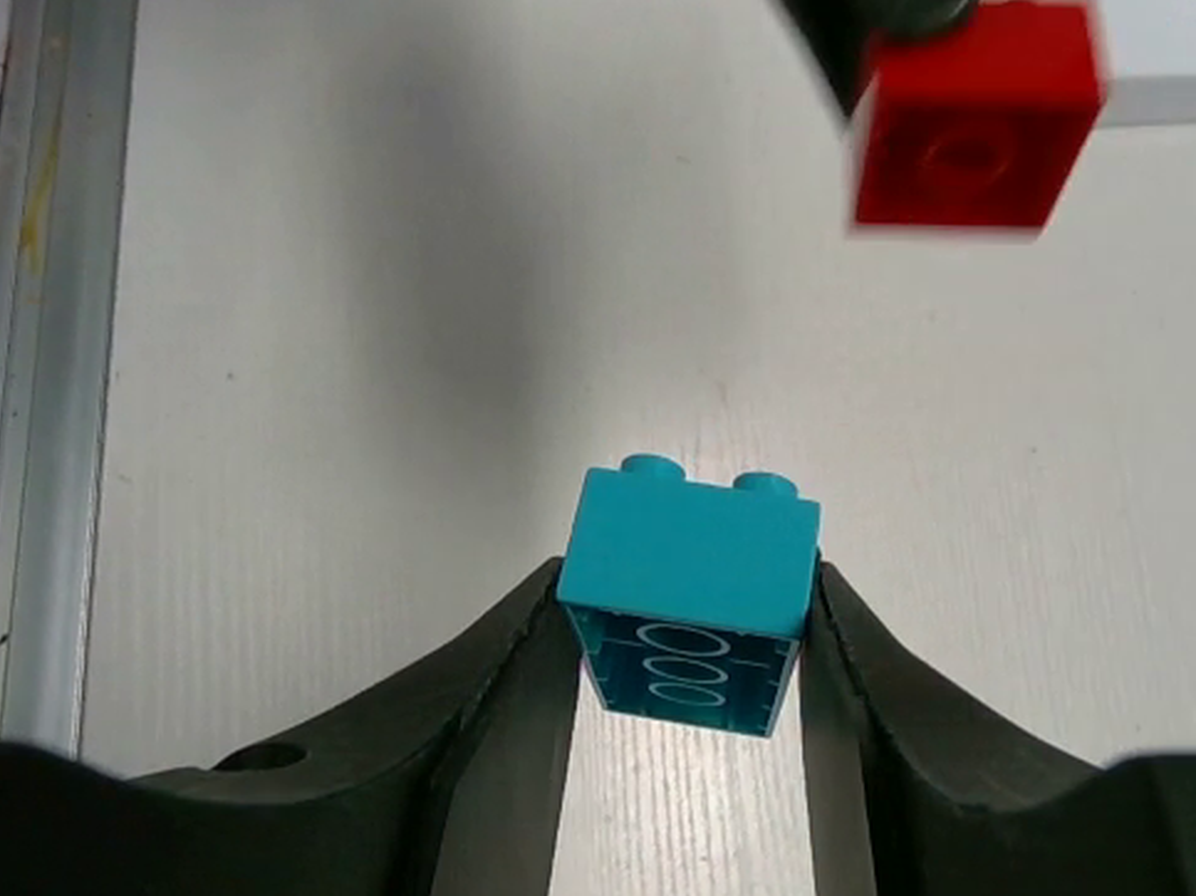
Q1. Were the teal lego at (684, 575) and the small red plastic lego brick at (981, 115) swapped, would the camera then see the teal lego at (684, 575) to the left or right of the small red plastic lego brick at (981, 115)?
A1. right

Q2. Drawing a vertical divider line midway between the teal lego at (684, 575) and the small red plastic lego brick at (981, 115), which side of it is the small red plastic lego brick at (981, 115) on, left or right?
A2. right

